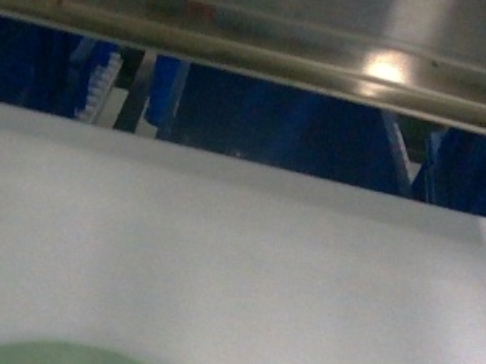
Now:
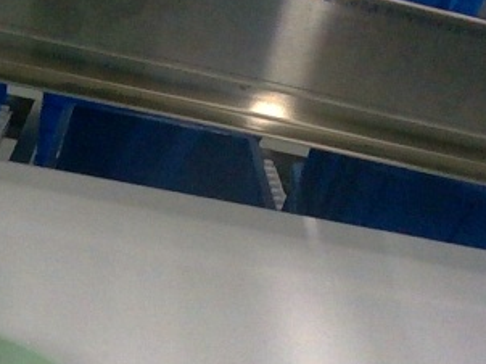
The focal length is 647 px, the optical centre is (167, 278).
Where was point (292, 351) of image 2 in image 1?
out of view
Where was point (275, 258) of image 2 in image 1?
[446, 268]
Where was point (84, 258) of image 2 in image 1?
[224, 258]
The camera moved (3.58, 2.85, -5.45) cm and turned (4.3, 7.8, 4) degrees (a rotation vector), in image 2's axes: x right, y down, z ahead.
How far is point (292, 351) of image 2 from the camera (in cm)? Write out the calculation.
Same point in image 1: out of view, so can't triangulate
Depth: about 40.0 cm
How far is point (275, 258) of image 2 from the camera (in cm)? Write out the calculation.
Same point in image 1: (446, 268)
Lens distortion: small
With the camera's turn undone = (446, 268) rotated by (-4.3, -7.8, -4) degrees = (347, 300)
Disparity in x = 347 - 275 = 72 px
Pixels from centre = 347 - 167 = 180 px
Depth = (focal length * move right - pixels from centre * move ahead) / disparity = (647 * 3.58 - 180 * (-5.45)) / 72 = (2316.26 - (-981)) / 72 = 3297.26 / 72 = 45.8 cm
